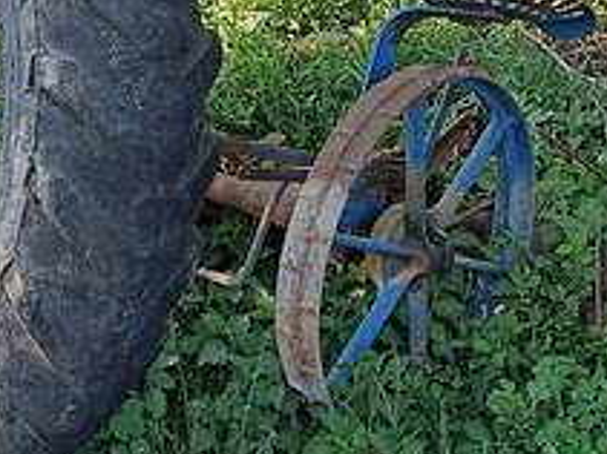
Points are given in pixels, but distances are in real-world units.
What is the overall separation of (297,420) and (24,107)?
105cm

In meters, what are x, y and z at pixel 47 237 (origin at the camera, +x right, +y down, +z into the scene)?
(-0.47, 0.02, 2.75)

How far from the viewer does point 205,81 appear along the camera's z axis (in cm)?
281

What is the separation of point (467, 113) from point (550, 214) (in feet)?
1.14

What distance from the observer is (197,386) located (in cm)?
353

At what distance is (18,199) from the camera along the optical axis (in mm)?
2793

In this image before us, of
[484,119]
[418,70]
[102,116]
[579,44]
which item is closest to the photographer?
[102,116]

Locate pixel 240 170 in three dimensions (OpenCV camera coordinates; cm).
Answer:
(-16, -14, 387)

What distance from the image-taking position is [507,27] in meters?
5.44

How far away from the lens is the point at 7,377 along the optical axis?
9.31 ft

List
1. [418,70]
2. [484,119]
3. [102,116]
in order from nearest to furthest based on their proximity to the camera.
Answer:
1. [102,116]
2. [418,70]
3. [484,119]

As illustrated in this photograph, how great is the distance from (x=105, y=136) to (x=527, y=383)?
1180 mm

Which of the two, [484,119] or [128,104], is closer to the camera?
[128,104]

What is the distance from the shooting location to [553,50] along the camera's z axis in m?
5.26

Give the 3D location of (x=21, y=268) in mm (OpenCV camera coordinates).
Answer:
(-520, 77, 2781)

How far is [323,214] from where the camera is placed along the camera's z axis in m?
3.00

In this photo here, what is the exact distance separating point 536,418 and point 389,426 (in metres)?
0.31

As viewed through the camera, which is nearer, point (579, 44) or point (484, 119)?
point (484, 119)

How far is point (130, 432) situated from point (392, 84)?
957mm

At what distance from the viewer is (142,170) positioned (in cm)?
273

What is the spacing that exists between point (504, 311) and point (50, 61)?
4.27 feet

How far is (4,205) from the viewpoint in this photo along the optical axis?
2873 mm
